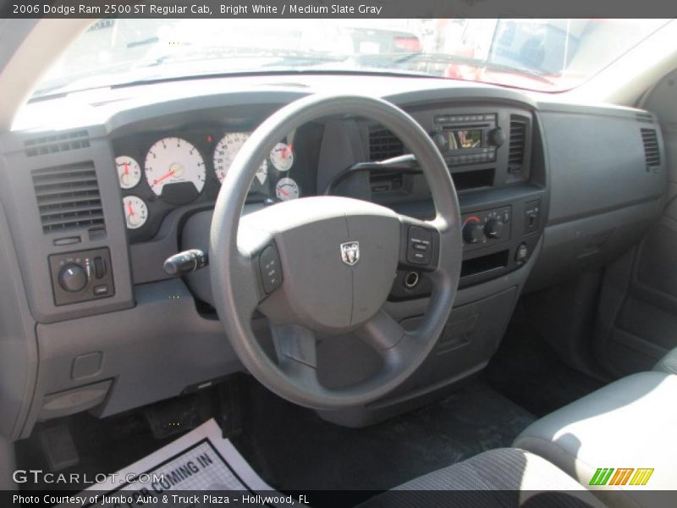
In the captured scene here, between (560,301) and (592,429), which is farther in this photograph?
(560,301)

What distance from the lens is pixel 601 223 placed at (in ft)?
8.28

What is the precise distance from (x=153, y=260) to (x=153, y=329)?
16cm

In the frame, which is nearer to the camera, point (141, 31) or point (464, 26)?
point (141, 31)

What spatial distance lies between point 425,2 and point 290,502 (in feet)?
5.42

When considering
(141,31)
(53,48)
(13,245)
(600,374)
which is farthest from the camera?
(600,374)

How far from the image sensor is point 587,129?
2443mm

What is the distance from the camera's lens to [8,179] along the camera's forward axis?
132 centimetres

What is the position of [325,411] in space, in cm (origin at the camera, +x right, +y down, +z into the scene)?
(-4, 51, 218)

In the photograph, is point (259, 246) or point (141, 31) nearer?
point (259, 246)

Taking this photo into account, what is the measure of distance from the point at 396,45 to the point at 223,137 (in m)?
0.95

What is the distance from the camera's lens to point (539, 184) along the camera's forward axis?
2.25 m

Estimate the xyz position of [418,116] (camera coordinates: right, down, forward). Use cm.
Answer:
(23, -39, 190)

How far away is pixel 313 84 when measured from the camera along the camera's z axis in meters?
2.01

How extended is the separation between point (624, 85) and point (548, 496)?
1.94m

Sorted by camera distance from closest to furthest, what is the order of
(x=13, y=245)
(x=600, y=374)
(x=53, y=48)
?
(x=53, y=48) → (x=13, y=245) → (x=600, y=374)

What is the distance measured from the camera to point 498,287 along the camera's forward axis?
2207mm

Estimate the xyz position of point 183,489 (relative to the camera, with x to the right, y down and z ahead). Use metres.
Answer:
(-0.44, 0.66, 1.89)

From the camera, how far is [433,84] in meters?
2.02

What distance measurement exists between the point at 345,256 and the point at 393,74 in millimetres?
1242

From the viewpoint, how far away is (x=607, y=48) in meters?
2.71

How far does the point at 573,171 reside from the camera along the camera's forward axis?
7.70ft

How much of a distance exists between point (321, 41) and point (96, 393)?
126cm
